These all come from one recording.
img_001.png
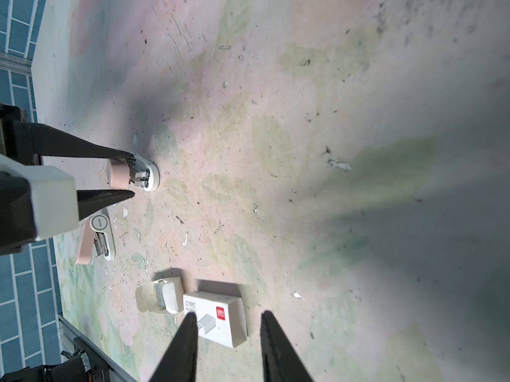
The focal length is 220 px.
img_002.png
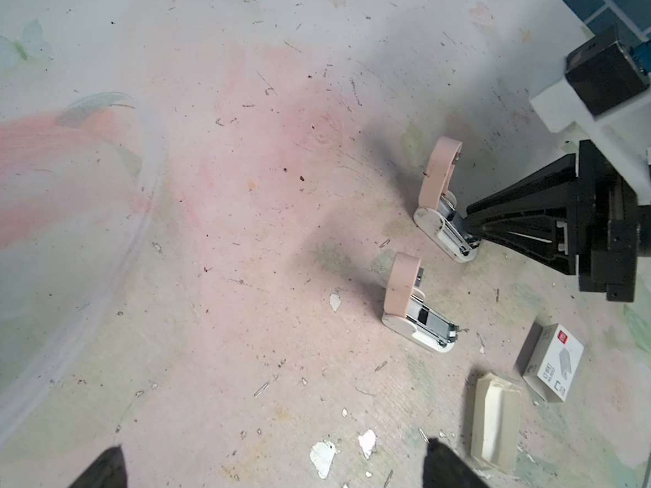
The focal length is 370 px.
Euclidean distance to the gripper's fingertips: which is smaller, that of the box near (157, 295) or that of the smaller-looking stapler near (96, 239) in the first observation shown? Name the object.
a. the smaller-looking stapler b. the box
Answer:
b.
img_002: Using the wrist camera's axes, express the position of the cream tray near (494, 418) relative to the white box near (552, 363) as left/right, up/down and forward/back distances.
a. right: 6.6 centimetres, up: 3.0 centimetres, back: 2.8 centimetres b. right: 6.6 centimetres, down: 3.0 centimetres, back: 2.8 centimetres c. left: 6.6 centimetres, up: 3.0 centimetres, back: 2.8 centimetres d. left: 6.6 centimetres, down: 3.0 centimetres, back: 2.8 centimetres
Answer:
d.
